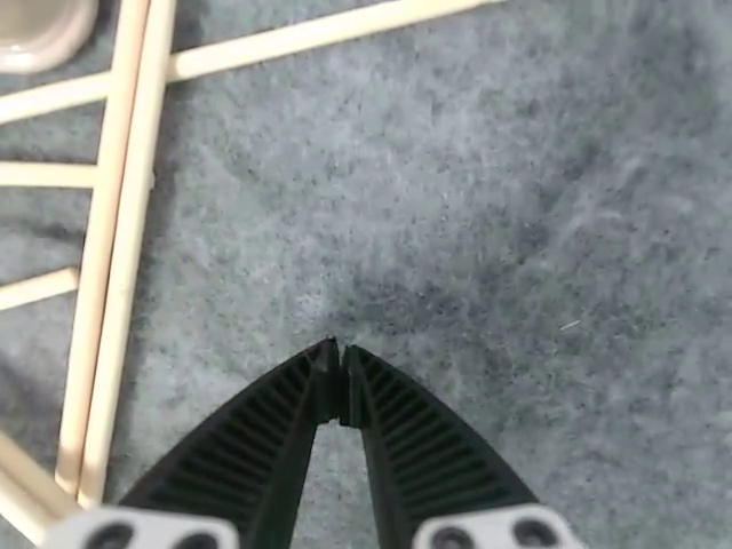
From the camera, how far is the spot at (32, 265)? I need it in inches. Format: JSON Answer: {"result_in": 5.0}
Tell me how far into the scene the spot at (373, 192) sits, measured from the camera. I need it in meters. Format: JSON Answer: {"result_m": 0.128}
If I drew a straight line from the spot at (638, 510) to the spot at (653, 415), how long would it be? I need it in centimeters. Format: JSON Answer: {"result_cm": 2.6}
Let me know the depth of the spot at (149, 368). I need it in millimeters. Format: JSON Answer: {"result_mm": 130}
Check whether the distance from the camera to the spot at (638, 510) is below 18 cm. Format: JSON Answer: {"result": true}
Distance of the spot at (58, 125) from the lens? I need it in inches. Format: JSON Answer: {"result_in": 4.9}
